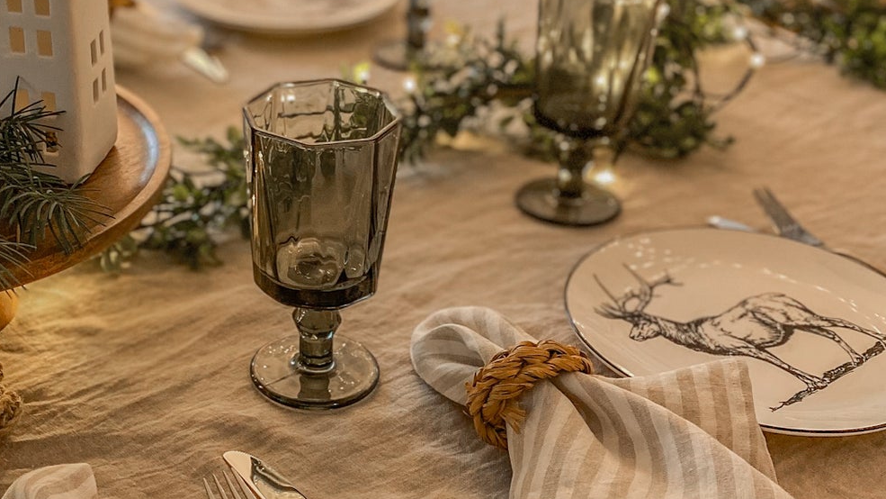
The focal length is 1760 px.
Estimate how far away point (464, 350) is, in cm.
77.8
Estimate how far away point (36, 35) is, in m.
0.764
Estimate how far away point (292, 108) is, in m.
0.797
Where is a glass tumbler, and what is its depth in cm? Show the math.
Pixel: (320, 229)
Endpoints: (309, 409), (324, 79)
Span in pixels = sqrt((324 - 309)^2 + (409 - 79)^2) = 330 px
Real span ≈ 14.3 cm
Depth = focal length * real span / span in pixels = 1760 * 14.3 / 330 = 76.3 cm
